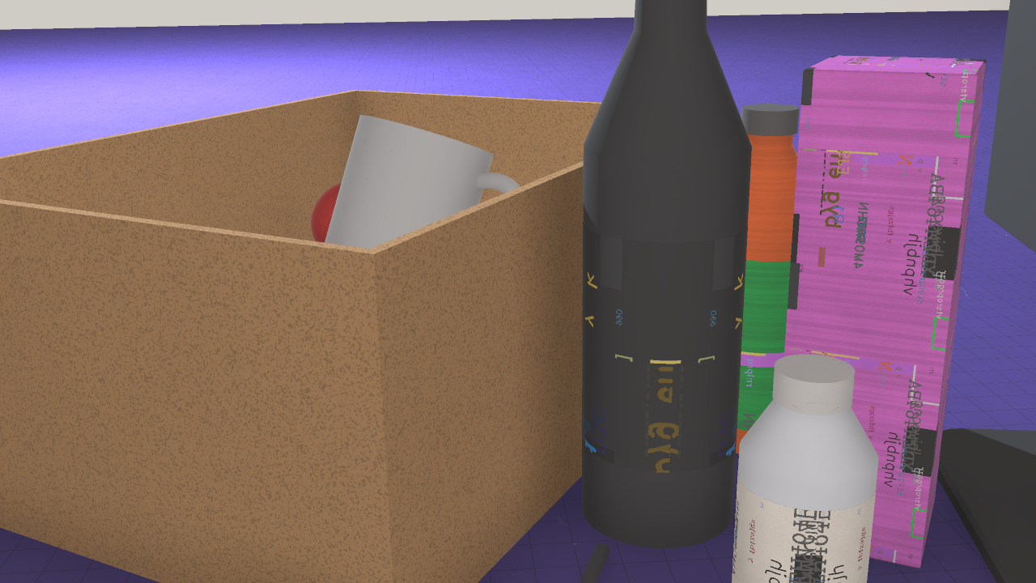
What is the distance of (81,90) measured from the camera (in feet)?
7.734

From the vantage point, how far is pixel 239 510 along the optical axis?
438 millimetres

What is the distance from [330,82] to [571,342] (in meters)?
2.012

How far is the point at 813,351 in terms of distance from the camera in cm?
47.1

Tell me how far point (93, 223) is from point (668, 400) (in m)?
0.258

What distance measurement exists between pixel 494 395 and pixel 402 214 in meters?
0.166

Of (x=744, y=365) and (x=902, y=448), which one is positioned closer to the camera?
(x=902, y=448)

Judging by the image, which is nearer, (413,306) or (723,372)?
(413,306)

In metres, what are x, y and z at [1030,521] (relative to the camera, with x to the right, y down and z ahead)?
(0.244, 0.109, 0.498)

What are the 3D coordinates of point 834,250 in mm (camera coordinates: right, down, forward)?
(137, -18, 454)

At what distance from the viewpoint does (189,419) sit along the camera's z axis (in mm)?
436

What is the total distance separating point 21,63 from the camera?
9.927 ft

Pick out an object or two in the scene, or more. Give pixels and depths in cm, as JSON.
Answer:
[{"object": "bottle", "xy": [805, 481], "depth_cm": 39.1}]

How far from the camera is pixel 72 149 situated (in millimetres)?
601

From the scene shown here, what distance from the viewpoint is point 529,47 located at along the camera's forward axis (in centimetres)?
331.2

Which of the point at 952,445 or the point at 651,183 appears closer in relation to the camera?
the point at 651,183

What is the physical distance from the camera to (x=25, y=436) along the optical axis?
494mm

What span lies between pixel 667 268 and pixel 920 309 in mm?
108
